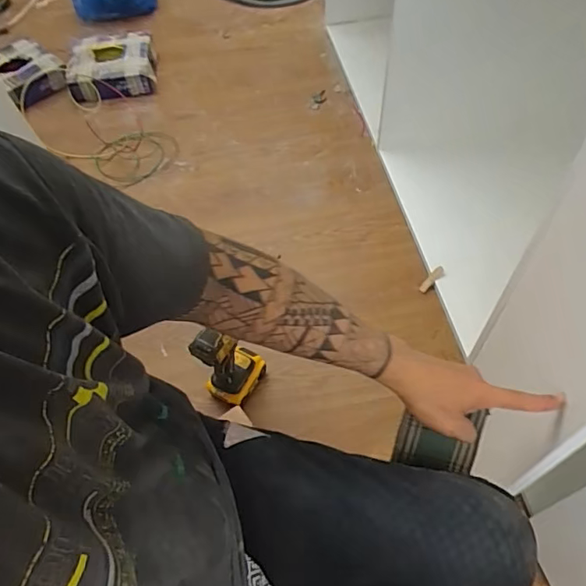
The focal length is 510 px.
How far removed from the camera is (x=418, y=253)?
123.0 cm

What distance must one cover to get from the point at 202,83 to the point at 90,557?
1630 millimetres

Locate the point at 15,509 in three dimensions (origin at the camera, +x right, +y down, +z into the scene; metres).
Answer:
(-0.125, 0.098, 0.232)

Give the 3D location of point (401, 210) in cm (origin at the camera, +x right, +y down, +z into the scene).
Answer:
(28.0, -21.4, 131.5)

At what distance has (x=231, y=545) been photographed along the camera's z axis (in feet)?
1.449

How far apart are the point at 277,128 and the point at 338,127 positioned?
0.176 m

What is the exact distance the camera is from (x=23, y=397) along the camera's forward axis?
0.786 ft

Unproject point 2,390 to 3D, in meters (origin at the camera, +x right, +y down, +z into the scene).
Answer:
(-0.130, 0.043, 0.229)

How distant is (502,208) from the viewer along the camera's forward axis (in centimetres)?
119.2

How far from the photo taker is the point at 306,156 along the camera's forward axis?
142.4 cm

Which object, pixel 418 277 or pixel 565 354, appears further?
pixel 418 277

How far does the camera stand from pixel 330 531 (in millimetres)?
467

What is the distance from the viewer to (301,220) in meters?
1.314

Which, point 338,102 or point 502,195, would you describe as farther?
point 338,102

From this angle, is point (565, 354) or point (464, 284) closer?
point (565, 354)

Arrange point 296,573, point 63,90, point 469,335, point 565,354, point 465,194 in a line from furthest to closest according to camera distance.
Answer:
point 63,90 → point 465,194 → point 469,335 → point 565,354 → point 296,573

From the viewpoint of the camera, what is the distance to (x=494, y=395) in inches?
22.29

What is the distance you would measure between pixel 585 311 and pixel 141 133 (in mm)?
1243

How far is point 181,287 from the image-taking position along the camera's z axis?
1.358 ft

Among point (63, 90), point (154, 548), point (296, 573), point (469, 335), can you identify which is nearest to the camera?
point (154, 548)

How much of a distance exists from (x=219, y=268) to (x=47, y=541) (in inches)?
10.02

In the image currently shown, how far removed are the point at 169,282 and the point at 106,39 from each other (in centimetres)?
148.9

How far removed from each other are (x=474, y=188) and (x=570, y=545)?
0.819 metres
